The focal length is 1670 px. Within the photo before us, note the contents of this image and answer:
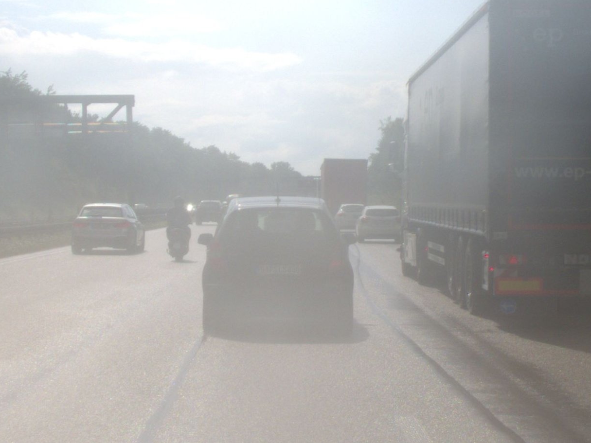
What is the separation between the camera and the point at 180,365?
15267 millimetres

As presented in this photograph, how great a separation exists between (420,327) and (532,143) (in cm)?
254

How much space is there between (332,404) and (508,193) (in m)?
7.44

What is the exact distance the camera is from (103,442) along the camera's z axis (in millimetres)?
10486

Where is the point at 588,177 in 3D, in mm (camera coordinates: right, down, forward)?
(3391, -510, 19268)

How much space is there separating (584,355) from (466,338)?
2.34 metres

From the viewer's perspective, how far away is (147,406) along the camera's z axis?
1238cm

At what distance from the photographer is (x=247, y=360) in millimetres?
15792

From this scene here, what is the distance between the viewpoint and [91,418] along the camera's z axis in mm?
11416

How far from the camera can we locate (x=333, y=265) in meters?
18.4

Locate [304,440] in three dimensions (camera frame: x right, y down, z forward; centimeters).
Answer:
(6, 139, 1069)

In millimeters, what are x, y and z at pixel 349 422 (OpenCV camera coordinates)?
(364, 1355, 11306)

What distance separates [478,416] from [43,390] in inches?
138

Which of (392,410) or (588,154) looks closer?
(392,410)

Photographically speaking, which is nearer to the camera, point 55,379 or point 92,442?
point 92,442

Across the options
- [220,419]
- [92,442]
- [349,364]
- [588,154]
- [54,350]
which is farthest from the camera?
[588,154]

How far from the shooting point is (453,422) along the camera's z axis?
1147 centimetres

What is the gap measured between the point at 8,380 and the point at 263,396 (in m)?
2.37

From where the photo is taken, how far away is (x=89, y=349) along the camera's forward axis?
1653 cm

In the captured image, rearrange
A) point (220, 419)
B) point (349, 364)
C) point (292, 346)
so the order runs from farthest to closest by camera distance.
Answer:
point (292, 346) > point (349, 364) > point (220, 419)

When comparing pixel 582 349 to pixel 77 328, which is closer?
pixel 582 349

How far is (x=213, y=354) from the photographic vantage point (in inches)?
643

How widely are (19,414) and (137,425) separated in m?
0.97
